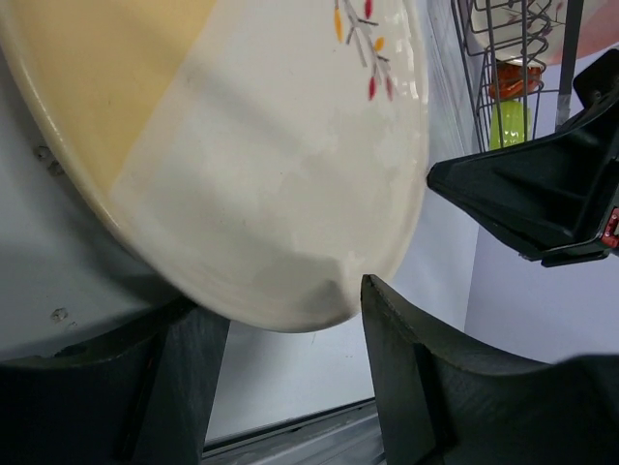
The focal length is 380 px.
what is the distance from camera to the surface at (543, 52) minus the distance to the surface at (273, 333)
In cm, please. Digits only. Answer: 27.5
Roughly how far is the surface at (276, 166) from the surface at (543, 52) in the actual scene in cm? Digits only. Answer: 47.0
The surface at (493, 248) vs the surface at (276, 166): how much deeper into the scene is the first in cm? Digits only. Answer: 56.9
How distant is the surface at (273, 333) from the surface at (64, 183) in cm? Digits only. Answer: 11.6
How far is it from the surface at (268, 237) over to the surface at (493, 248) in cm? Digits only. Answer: 68.8
